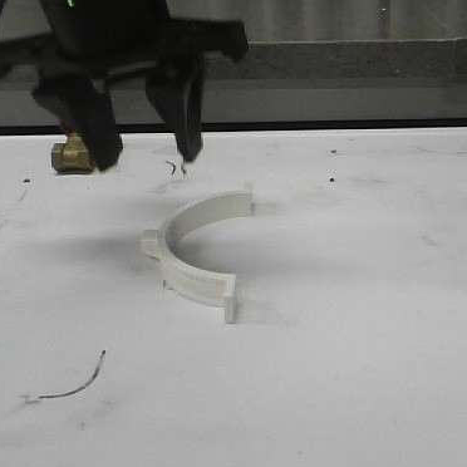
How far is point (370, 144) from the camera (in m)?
0.623
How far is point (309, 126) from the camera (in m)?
0.668
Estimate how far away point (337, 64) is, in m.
0.625
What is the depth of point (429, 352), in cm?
34.6
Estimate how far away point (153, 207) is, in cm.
50.5
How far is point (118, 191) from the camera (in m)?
0.535
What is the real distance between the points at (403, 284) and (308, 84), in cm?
30.3
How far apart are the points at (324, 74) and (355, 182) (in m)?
0.140
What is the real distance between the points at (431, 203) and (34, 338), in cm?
30.8
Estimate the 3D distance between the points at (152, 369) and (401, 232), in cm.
21.2
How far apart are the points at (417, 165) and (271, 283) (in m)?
0.227
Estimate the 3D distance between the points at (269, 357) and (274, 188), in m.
0.216
